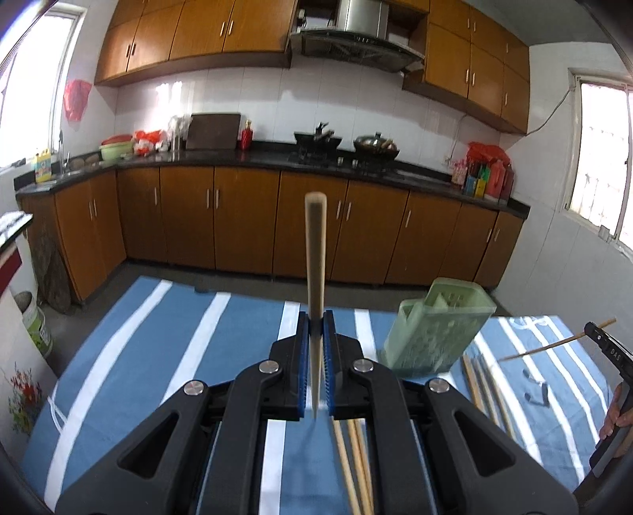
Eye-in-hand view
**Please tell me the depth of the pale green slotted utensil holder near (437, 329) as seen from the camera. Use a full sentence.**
The camera depth at the pale green slotted utensil holder near (437, 329) is 0.27 m.

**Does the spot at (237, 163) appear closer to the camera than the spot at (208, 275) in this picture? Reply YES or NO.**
YES

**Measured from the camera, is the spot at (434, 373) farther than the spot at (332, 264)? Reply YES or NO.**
NO

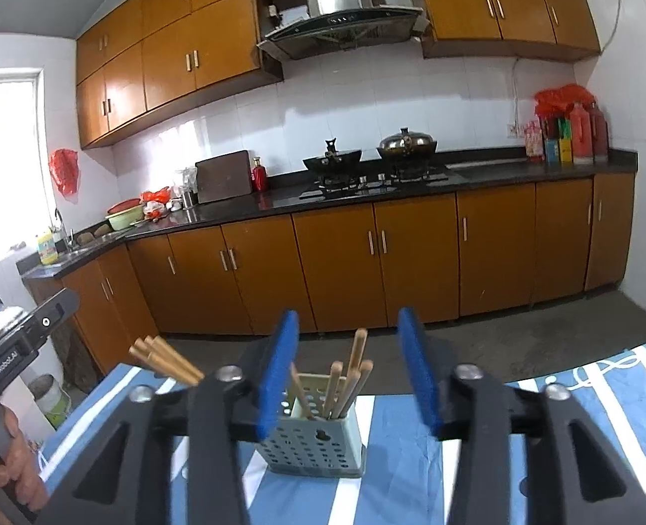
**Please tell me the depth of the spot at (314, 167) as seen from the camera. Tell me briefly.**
The camera depth at the spot at (314, 167) is 1.53 m.

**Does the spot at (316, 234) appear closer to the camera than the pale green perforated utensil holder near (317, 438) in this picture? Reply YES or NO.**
NO

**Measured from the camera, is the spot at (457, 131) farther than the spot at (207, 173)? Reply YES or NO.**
NO

